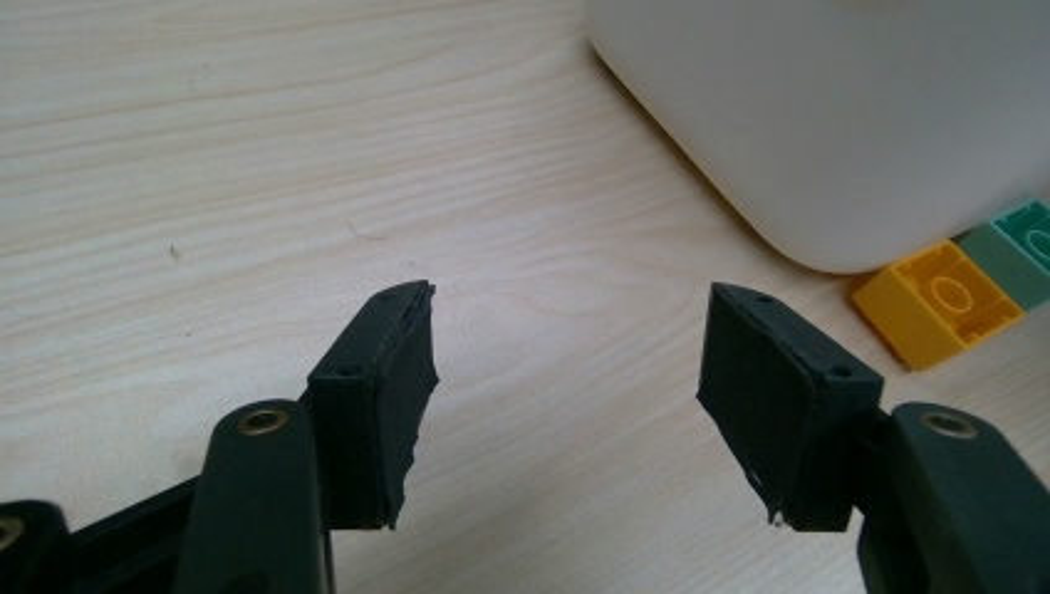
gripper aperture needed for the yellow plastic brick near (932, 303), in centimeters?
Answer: 3.7
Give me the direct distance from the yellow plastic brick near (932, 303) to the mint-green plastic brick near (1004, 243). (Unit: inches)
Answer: 1.8
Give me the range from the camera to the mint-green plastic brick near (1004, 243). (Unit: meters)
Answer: 0.184
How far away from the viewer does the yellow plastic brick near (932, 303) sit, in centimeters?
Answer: 16.7
